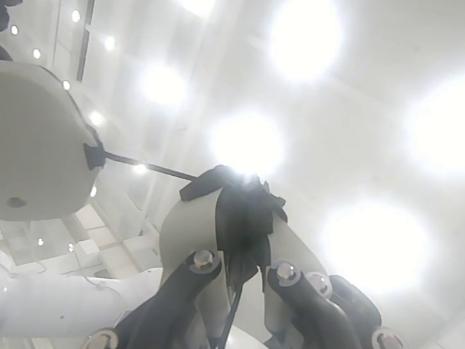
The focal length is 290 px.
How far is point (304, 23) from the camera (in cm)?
389.3
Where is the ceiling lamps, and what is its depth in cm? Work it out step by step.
Position in the image: (305, 32)
Endpoints: (280, 10), (330, 65)
Apparent span = sqrt((330 - 280)**2 + (65 - 10)**2) = 74 px
True span ~ 105.1 cm
Depth = focal length * true span / apparent span = 290 * 105.1 / 74 = 411.9 cm
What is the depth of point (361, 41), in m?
3.681
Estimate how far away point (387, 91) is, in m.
3.724
